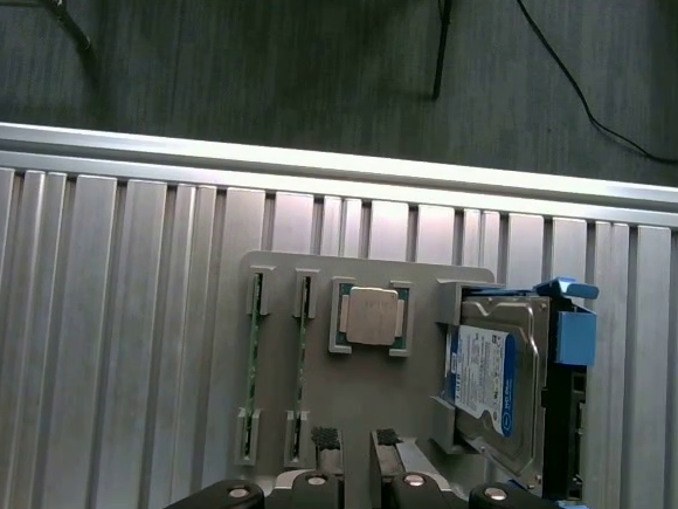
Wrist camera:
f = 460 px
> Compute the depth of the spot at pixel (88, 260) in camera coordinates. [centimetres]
Somewhere near 35.8 cm.
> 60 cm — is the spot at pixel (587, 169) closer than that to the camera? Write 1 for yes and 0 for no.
0
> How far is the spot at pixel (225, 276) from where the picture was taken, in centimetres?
Estimated at 36.6 cm.
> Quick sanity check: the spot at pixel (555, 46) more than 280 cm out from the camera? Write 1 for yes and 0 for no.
0
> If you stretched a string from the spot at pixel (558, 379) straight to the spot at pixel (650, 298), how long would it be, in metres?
0.243 m
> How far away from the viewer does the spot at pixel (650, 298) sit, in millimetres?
405 mm.
